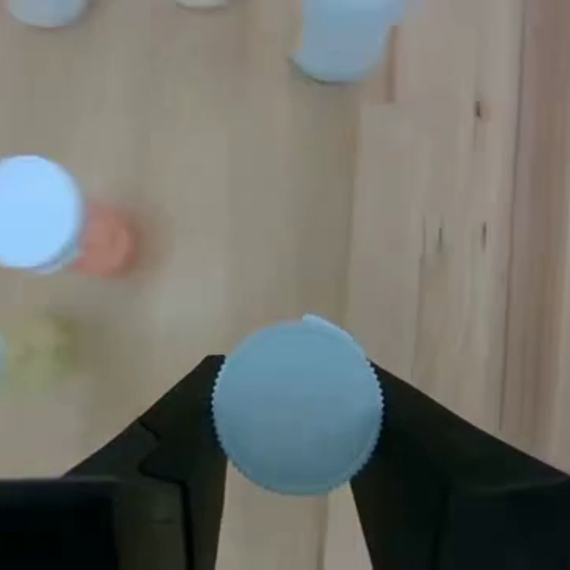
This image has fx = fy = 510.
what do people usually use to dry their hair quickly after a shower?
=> a hair dryer
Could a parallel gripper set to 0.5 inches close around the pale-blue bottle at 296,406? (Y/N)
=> N
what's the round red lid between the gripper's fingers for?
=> the round lid there is pale blue, not red
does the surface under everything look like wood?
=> yes, it has a light wood grain.
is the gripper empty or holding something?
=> holding something
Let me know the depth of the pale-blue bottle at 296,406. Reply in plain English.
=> From the lens, the pale-blue bottle at 296,406 is about 3.0 inches away.
